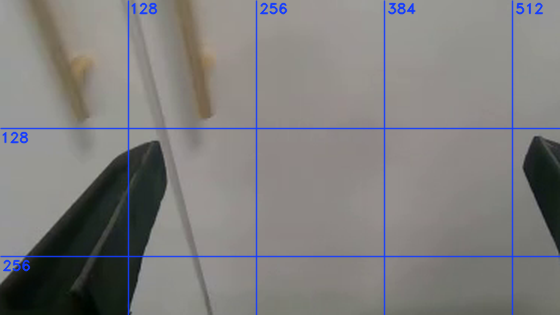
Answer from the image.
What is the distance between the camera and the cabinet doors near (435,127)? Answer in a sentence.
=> The cabinet doors near (435,127) have a depth from the camera of 349 mm.
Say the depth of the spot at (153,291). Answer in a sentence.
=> The photo places the spot at (153,291) at a depth of 490 mm.
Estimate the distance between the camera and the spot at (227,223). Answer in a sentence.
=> In camera coordinates, the spot at (227,223) has a depth of 422 mm.
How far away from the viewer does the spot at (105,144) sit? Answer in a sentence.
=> Looking through the camera, the spot at (105,144) is about 373 mm away.
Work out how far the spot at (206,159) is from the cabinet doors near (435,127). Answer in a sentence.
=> The distance from the spot at (206,159) to the cabinet doors near (435,127) is 170 mm.
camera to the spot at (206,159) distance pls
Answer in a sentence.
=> Along the camera's viewing axis, the spot at (206,159) is 378 mm out.
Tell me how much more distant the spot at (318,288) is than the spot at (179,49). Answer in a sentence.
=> The spot at (318,288) is more remote from the camera than the spot at (179,49) by 158 mm.
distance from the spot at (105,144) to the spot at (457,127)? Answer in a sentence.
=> The spot at (105,144) and the spot at (457,127) sit about 258 mm from each other.
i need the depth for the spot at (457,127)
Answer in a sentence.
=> From the viewpoint of this photo, the spot at (457,127) is 348 mm away.
